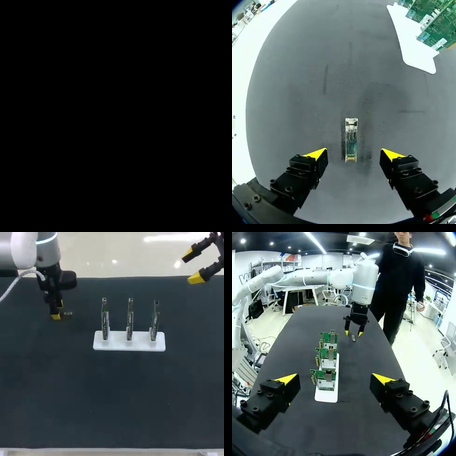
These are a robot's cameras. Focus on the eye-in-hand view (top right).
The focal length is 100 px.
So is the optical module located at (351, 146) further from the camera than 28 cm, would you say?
No.
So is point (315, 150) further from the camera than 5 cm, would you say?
Yes.
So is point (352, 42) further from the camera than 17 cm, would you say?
No.
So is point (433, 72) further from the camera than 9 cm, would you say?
Yes.
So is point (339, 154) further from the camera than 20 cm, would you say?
No.
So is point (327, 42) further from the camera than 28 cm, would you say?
No.
